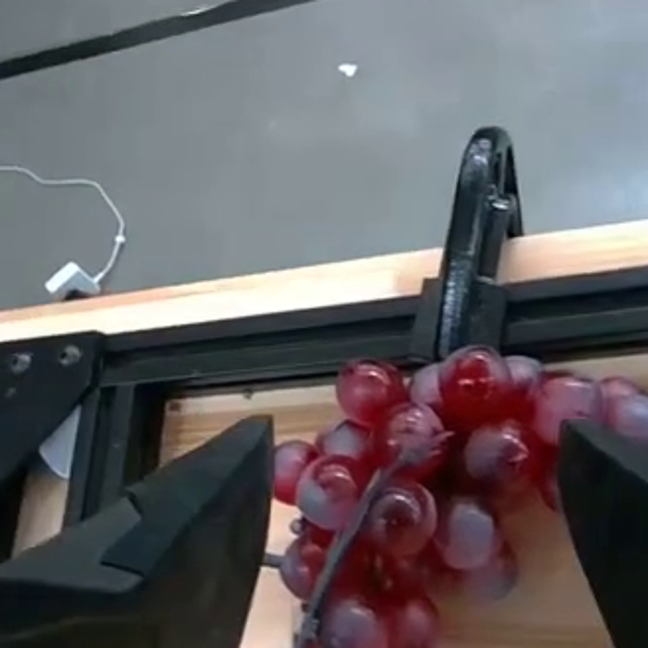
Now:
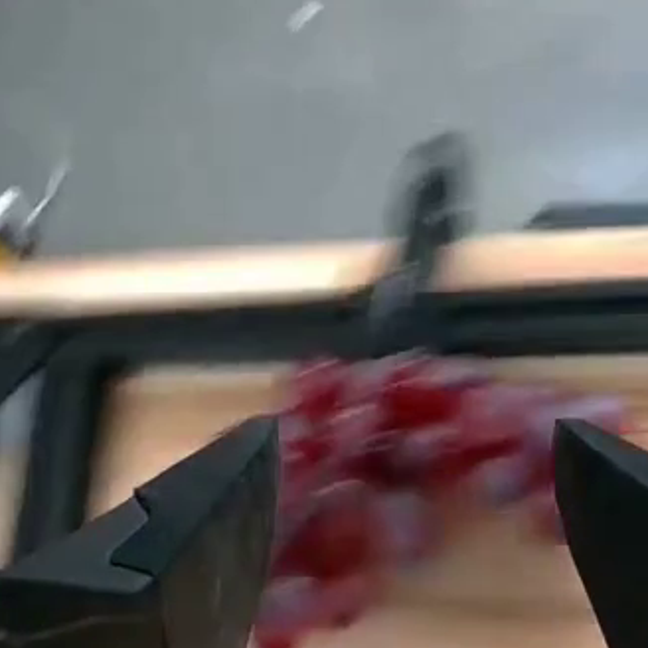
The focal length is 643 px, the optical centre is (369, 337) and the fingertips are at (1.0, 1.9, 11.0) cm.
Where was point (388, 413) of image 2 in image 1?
[445, 417]
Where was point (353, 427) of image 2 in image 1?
[409, 433]
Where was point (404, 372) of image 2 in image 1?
[459, 372]
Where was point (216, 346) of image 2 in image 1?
[270, 363]
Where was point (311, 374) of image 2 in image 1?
[360, 379]
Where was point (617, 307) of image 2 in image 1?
out of view
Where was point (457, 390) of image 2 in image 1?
[522, 388]
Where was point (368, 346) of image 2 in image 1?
[421, 350]
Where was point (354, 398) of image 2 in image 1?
[408, 402]
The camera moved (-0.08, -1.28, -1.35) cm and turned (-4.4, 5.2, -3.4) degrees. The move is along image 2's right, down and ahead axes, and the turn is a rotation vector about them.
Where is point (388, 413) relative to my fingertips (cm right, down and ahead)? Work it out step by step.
Match in image 1: (445, 417)
Lens distortion: small
With the camera's turn undone = (445, 417) rotated by (4.4, -5.2, 3.4) degrees = (383, 369)
Disparity in y = 369 - 413 = -44 px
Pixels from centre = 369 - 337 = 32 px
Depth = (focal length · move down - pixels from centre · move ahead) / disparity = (643 · (-1.28) - 32 · (-1.35)) / (-44) = (-823.04 - (-43.2)) / (-44) = -779.84 / (-44) = 17.7 cm
Right of the camera = (x - centre x) · depth / focal length = (388 - 369) · 17.7 / 643 = 0.5 cm
Down from the camera = (y - centre y) · depth / focal length = (413 - 337) · 17.7 / 643 = 2.1 cm
From the fingertips = (right, down, depth) - fingertips = (0.5, 2.1, 17.7) - (1.0, 1.9, 11.0) = (-0.5, 0.2, 6.7) cm
Would the fingertips close on that exact spot? no
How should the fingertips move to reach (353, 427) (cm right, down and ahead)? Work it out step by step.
Match in image 1: (409, 433)
Lens distortion: small
With the camera's turn undone = (409, 433) rotated by (4.4, -5.2, 3.4) degrees = (346, 383)
Disparity in y = 383 - 427 = -44 px
Pixels from centre = 383 - 337 = 46 px
Depth = (focal length · move down - pixels from centre · move ahead) / disparity = (643 · (-1.28) - 46 · (-1.35)) / (-44) = (-823.04 - (-62.1)) / (-44) = -760.94 / (-44) = 17.3 cm
Right of the camera = (x - centre x) · depth / focal length = (353 - 369) · 17.3 / 643 = -0.4 cm
Down from the camera = (y - centre y) · depth / focal length = (427 - 337) · 17.3 / 643 = 2.4 cm
From the fingertips = (right, down, depth) - fingertips = (-0.4, 2.4, 17.3) - (1.0, 1.9, 11.0) = (-1.4, 0.5, 6.3) cm
Would the fingertips close on that exact spot? no
